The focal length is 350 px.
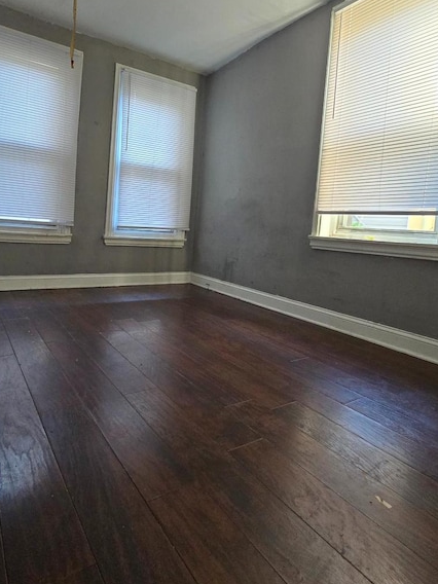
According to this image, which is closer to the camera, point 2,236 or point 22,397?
point 22,397

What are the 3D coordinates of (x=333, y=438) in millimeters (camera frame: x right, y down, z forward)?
(377, 476, 1283)

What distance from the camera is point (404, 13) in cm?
202

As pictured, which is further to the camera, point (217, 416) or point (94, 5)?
point (94, 5)

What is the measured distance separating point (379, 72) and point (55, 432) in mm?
2636

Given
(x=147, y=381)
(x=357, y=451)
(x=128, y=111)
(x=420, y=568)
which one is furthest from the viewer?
(x=128, y=111)

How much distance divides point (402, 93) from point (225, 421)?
7.01ft

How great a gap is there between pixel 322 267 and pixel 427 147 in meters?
1.01

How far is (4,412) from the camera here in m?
1.21

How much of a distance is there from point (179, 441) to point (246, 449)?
0.68ft

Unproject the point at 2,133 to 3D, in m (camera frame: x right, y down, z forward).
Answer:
(-1.80, -1.32, 2.64)

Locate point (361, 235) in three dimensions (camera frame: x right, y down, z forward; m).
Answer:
(0.97, -0.40, 2.46)

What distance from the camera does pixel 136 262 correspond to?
12.1 ft

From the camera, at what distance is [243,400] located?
1.47m

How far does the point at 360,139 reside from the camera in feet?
7.63

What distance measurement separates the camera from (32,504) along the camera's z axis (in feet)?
2.83

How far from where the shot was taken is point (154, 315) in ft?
8.59

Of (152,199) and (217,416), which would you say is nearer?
(217,416)

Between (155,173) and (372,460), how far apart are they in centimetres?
313

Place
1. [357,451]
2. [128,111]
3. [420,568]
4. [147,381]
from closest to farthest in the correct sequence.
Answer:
[420,568] < [357,451] < [147,381] < [128,111]

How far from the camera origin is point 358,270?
243 centimetres

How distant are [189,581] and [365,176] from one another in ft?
7.53

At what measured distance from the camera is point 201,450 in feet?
3.70
